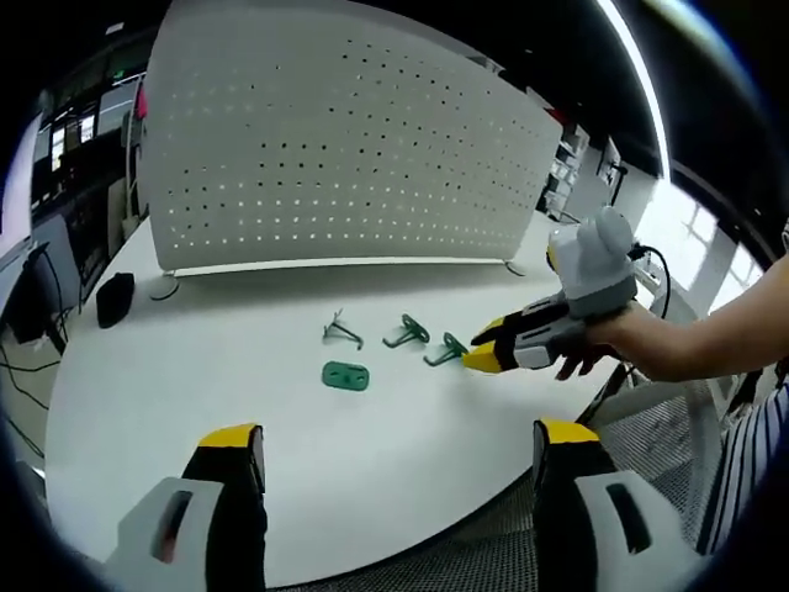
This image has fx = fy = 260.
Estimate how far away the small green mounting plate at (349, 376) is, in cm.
24.3
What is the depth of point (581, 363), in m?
0.344
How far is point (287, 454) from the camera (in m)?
0.168
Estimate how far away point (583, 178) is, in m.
3.461
